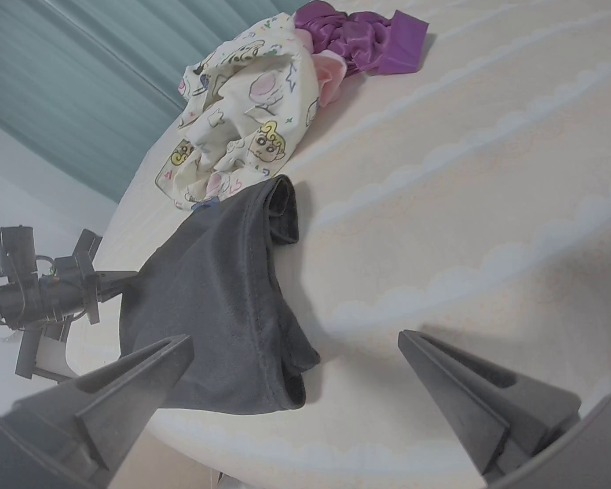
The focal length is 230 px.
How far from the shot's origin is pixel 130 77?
3.622 feet

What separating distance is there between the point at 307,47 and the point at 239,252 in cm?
26.0

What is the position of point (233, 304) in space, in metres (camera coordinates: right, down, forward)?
(-0.044, 0.038, 0.136)

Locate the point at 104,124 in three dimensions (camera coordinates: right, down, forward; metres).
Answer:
(-1.711, -0.994, 1.356)

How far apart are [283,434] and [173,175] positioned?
0.288 m

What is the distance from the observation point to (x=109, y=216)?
81.90 inches

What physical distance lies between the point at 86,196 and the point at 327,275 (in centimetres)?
305.3

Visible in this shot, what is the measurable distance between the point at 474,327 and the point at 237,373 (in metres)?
0.129

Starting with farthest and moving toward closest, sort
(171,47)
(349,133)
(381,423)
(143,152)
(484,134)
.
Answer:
1. (143,152)
2. (171,47)
3. (349,133)
4. (484,134)
5. (381,423)

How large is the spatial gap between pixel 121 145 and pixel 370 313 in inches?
94.82

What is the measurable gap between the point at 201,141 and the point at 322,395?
25.6 cm

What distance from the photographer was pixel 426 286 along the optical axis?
11.1 centimetres

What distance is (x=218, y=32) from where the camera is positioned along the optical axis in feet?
3.314

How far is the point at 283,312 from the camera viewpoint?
0.135 m

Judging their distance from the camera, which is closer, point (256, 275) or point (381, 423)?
point (381, 423)

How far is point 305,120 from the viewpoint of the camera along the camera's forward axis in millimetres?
198

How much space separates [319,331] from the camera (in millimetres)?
136

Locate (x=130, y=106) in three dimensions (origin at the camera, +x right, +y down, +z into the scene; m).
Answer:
(-1.372, -1.066, 1.293)

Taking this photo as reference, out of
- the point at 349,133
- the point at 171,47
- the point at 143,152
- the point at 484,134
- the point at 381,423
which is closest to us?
the point at 381,423

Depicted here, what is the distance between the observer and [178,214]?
0.357 meters

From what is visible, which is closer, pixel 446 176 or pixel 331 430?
pixel 331 430

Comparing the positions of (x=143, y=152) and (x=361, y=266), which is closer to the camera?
(x=361, y=266)

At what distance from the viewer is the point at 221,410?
0.135 metres
